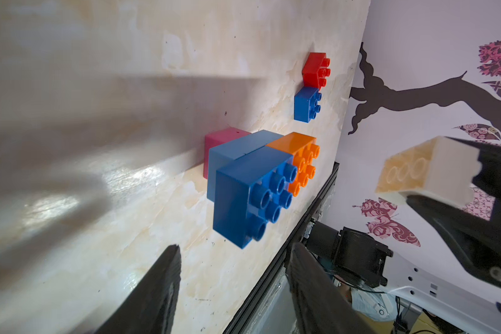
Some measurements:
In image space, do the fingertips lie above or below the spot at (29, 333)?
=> above
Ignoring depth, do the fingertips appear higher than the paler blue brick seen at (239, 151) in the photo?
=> no
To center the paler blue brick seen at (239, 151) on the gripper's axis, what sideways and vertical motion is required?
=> 4 mm to the right, then 28 mm up
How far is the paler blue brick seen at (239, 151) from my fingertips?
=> 51 mm
